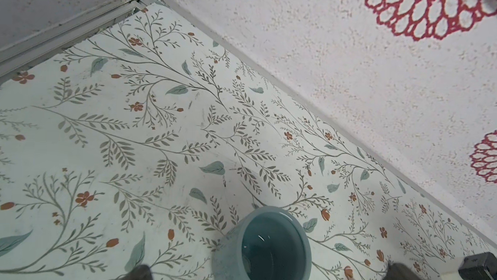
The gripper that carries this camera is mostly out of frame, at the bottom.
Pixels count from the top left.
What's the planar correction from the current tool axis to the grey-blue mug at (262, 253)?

left: 0.9 centimetres, down: 14.6 centimetres

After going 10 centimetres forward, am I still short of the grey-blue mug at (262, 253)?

yes

